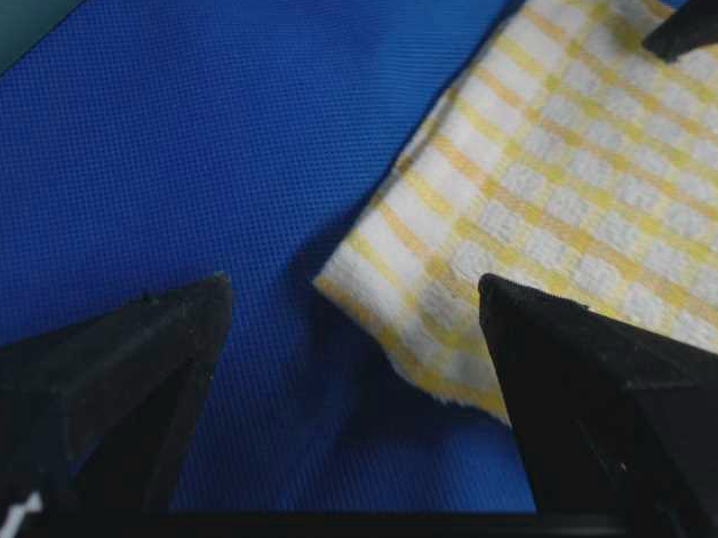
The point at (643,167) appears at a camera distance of 20 centimetres.
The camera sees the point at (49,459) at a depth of 9 centimetres.
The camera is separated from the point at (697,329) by 18 centimetres.
